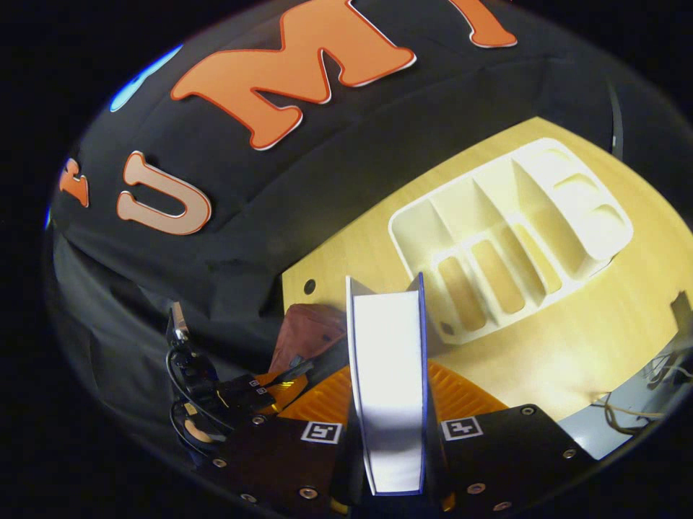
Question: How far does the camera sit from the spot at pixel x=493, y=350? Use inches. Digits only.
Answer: 13.1

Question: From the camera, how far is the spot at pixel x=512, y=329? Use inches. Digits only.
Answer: 12.8

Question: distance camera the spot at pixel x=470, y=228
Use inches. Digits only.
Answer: 15.9

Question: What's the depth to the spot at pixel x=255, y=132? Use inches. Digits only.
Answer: 13.6

